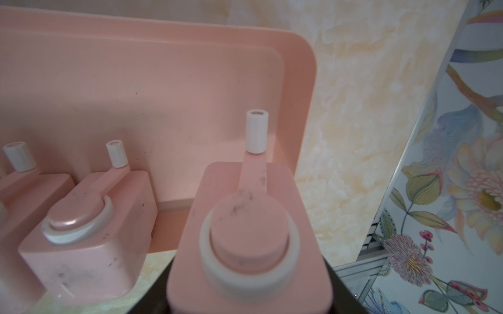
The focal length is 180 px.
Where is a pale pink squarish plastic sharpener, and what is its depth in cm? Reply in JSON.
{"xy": [84, 250], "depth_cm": 10.6}
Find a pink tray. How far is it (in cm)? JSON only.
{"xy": [159, 85], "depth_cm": 14.5}
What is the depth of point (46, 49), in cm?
12.1
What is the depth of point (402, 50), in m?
0.177
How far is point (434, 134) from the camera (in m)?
0.274
